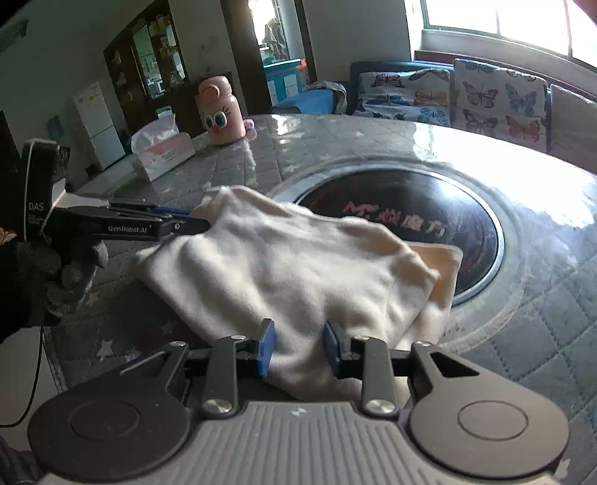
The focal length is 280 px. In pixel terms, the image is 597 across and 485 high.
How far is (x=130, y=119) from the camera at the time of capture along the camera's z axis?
3620mm

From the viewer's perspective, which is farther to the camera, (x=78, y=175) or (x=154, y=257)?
(x=78, y=175)

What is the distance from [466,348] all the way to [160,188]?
0.504 meters

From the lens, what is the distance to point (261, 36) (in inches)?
112.99

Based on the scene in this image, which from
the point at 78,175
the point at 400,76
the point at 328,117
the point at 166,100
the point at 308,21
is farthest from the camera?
the point at 78,175

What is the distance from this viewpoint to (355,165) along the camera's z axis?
1.218ft

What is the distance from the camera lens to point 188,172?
47.3 centimetres

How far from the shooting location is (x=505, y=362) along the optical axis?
0.459 ft

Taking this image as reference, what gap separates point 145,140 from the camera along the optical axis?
469 millimetres

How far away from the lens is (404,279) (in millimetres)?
190

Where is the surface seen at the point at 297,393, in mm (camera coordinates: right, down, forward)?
(0, 73, 138)

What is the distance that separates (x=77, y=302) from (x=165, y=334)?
11.1cm

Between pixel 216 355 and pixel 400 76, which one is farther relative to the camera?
pixel 400 76

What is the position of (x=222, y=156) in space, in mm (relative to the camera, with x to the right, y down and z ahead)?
(-146, -196, 496)

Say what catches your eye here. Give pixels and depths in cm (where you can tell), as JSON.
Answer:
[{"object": "dark round inset", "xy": [447, 209], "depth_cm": 26.8}, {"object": "quilted table", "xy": [541, 317]}, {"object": "cream cloth", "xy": [298, 268], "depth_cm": 20.4}]

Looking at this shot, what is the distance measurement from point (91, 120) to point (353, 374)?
4732 millimetres

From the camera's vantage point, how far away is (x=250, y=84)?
91.23 inches

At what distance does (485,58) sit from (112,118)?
4964 millimetres
